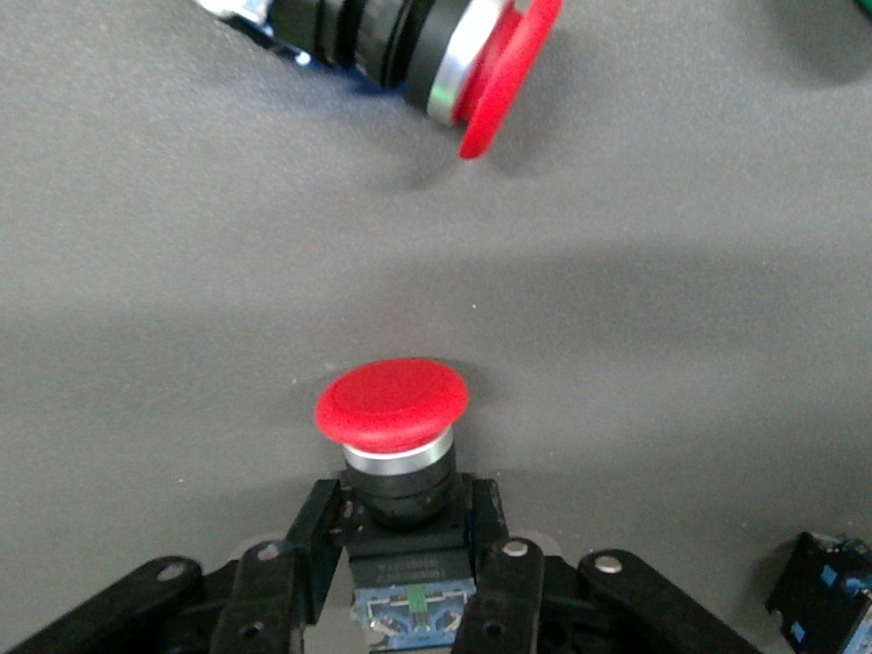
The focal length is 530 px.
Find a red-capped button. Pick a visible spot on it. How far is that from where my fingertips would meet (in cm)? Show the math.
Where the fingertips would meet: at (406, 532), depth ≈ 16.4 cm
Red-capped button: at (386, 408), depth ≈ 12.8 cm
Forward = object depth − fingertip depth = 12.8 − 16.4 = -3.6 cm
Right of the fingertips ≈ -0.3 cm
Down from the fingertips ≈ -4.4 cm
Straight-line distance = √(forward² + right² + down²) = √((-3.6)² + (-0.3)² + (-4.4)²) = 5.7 cm
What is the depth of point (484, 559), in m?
0.118
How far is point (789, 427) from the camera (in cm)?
15.9
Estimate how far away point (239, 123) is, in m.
0.133
